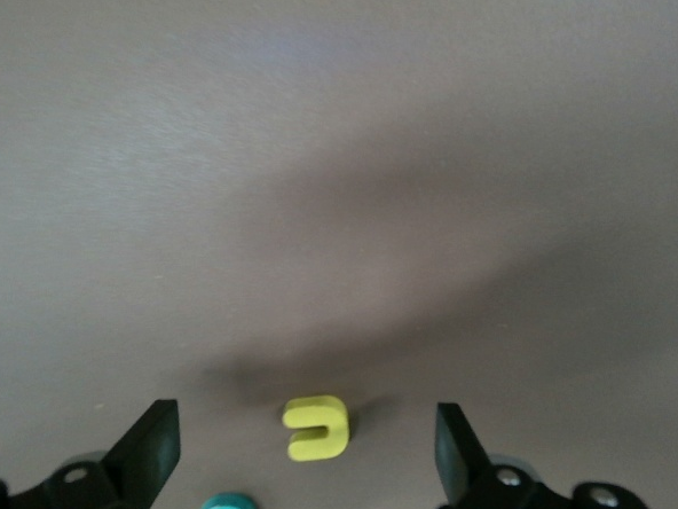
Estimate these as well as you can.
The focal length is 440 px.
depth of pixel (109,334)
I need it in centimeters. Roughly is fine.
17 cm
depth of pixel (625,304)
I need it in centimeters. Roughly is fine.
17 cm
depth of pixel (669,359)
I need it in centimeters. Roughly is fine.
17 cm
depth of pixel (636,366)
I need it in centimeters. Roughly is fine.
17 cm
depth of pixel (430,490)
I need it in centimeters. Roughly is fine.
18 cm
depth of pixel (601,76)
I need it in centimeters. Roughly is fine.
15 cm
